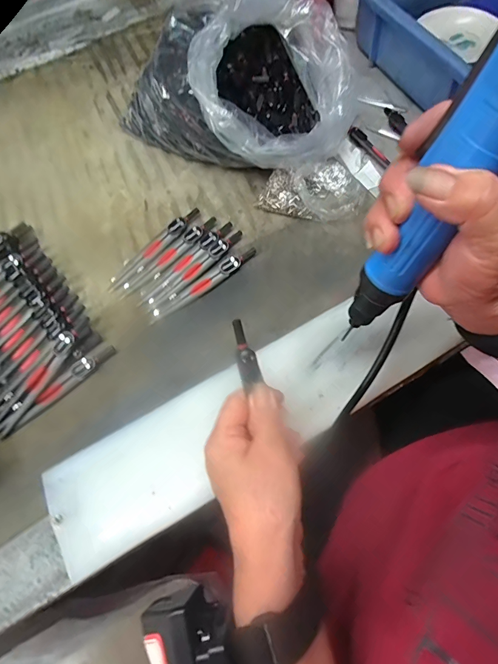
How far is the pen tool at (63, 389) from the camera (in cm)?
34.5
